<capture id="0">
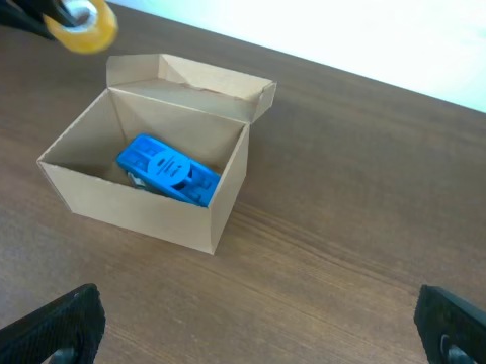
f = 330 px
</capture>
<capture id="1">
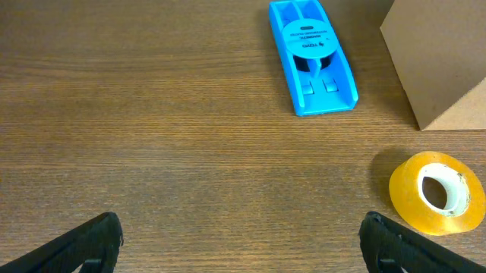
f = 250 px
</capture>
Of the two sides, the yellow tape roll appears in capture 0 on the left.
